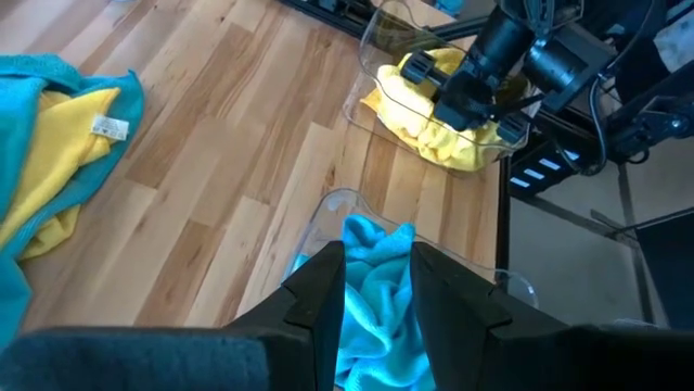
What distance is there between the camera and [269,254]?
40.6 centimetres

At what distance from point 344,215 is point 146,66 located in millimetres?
320

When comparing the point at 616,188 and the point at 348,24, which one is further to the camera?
the point at 616,188

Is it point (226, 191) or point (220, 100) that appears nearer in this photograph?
point (226, 191)

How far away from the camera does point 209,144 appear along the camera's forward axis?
0.436m

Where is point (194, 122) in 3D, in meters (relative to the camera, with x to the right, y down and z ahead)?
(-0.196, -0.096, 0.441)

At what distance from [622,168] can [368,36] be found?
230.2cm

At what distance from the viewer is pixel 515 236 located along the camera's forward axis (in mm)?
1639

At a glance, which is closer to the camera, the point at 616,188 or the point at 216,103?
the point at 216,103

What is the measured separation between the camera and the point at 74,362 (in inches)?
1.41

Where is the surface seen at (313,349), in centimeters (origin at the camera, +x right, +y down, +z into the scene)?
(-0.6, 2.5, 5.7)

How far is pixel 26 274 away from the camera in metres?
0.325

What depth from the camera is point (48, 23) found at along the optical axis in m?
0.431

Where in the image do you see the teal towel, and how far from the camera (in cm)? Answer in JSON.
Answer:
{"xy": [376, 276], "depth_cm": 34.4}

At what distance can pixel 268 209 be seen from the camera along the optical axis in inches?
16.82

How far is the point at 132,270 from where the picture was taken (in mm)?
355

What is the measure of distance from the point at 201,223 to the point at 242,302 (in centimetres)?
10.0

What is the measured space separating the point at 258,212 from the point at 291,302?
36.9 centimetres
